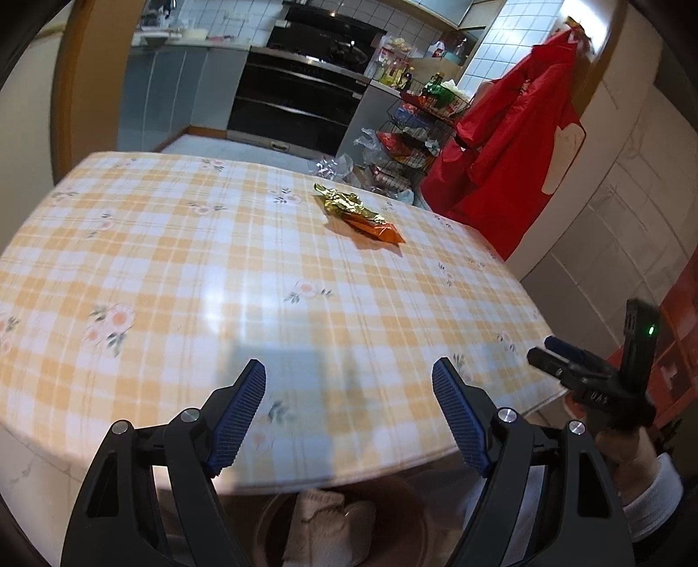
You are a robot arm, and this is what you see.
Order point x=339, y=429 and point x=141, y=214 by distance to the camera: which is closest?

point x=339, y=429

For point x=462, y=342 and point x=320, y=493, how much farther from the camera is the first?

3.2 inches

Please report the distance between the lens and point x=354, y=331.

13.2 inches

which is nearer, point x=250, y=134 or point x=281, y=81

point x=281, y=81

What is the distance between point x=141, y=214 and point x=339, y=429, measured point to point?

16.0 inches

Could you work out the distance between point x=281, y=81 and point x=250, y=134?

19.0 inches

